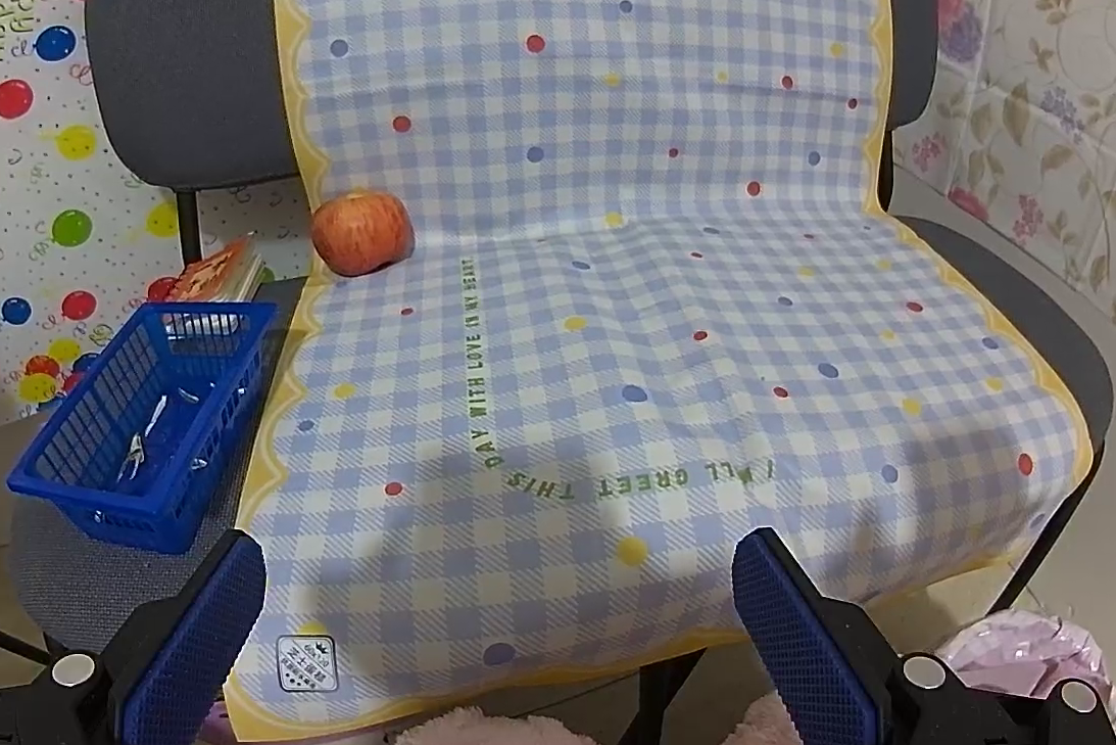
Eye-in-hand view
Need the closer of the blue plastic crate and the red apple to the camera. blue plastic crate
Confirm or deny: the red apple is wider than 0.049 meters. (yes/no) yes
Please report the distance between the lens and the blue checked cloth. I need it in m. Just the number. 0.41
